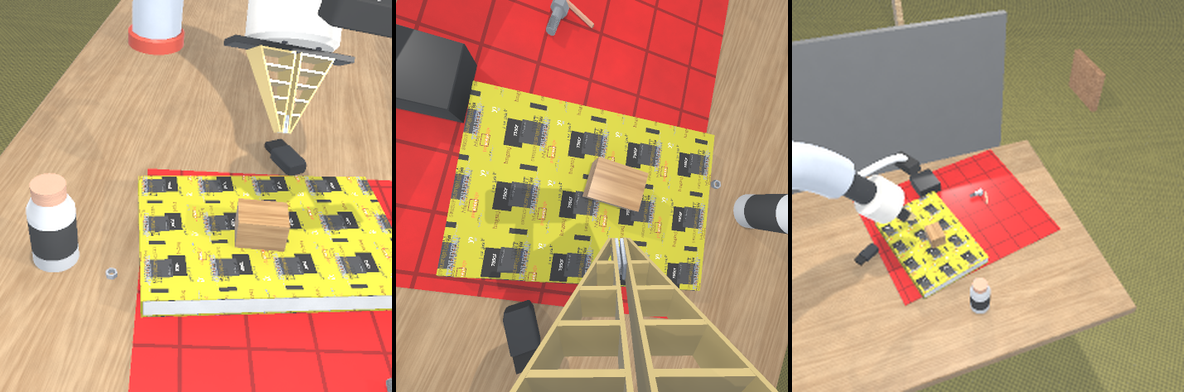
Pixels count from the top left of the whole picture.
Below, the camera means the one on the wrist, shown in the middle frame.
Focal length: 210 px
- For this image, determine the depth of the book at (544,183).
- ~8 inches
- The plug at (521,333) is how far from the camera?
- ~8 inches
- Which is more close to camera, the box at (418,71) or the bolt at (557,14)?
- the box
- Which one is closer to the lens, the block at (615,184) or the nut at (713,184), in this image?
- the block
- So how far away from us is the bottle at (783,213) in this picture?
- ~8 inches
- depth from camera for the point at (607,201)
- ~7 inches
